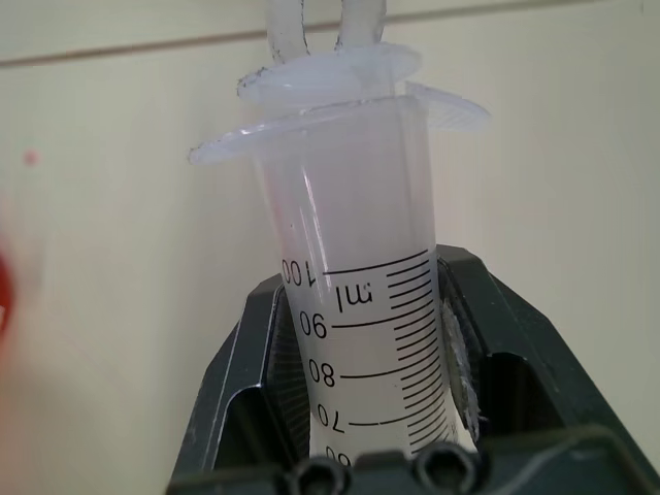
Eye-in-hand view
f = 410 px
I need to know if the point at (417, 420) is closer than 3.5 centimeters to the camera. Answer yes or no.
no

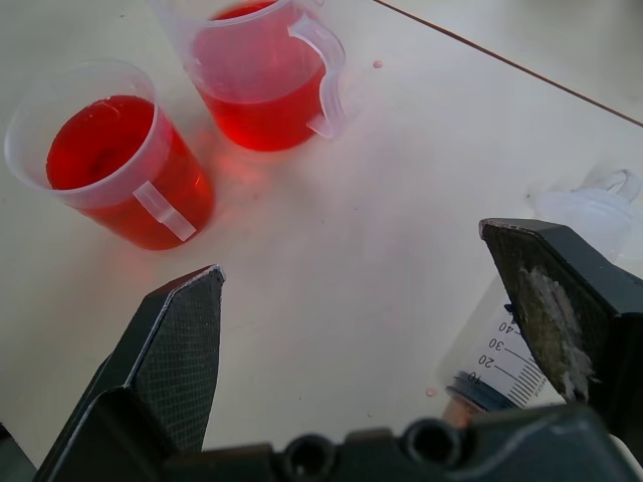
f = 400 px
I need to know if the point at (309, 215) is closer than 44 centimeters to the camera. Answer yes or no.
yes

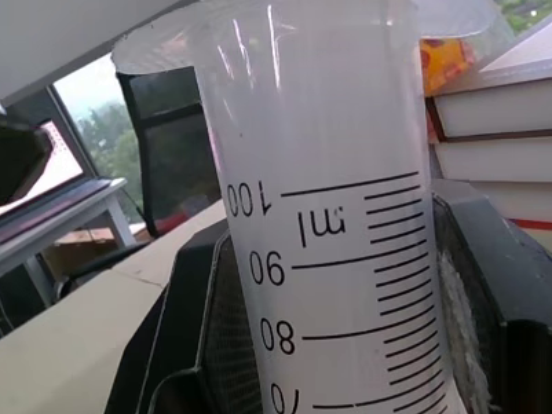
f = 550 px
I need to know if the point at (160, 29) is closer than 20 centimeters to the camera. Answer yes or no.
yes

